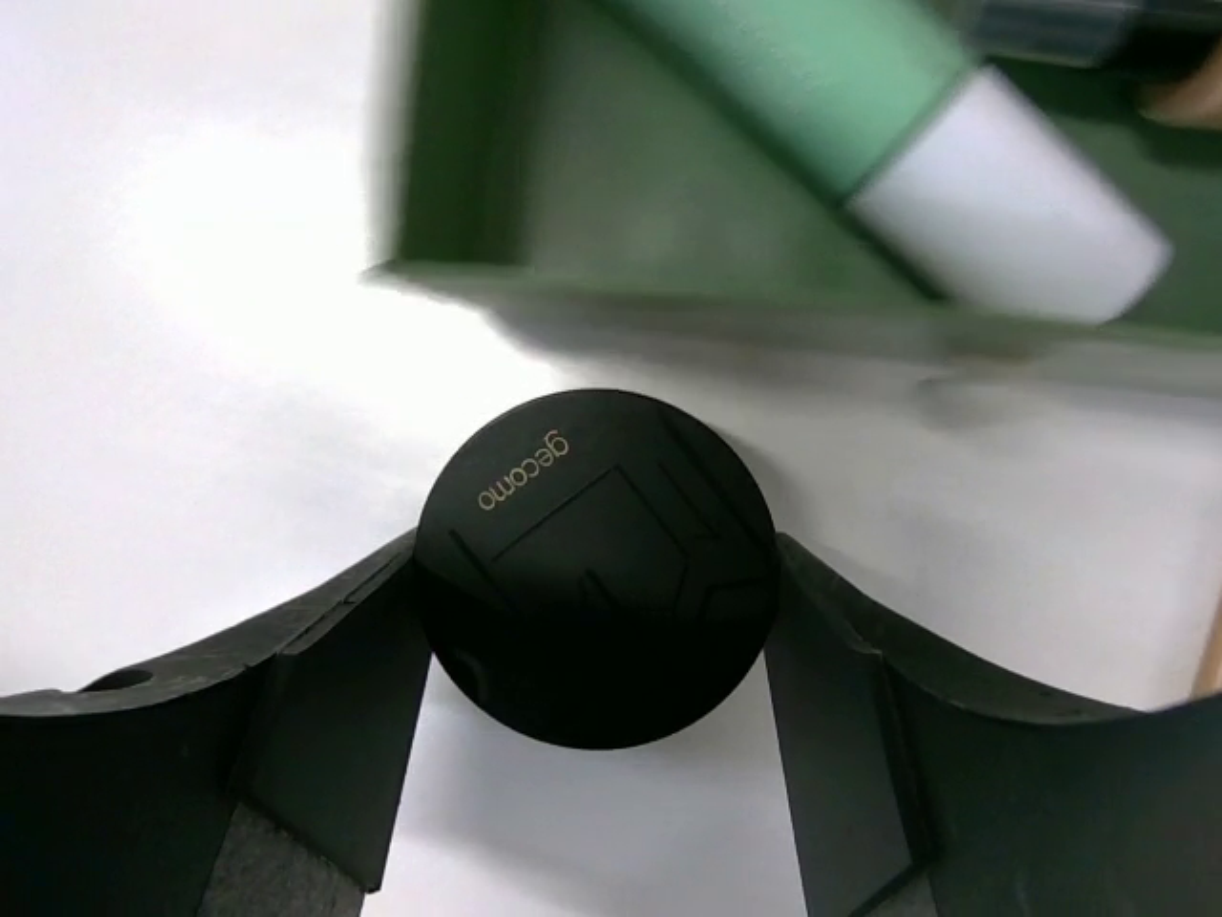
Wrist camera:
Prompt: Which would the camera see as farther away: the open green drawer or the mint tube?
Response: The open green drawer is further.

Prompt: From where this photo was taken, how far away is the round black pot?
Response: 120 mm or so.

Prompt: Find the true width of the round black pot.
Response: Around 58 mm, I'd say.

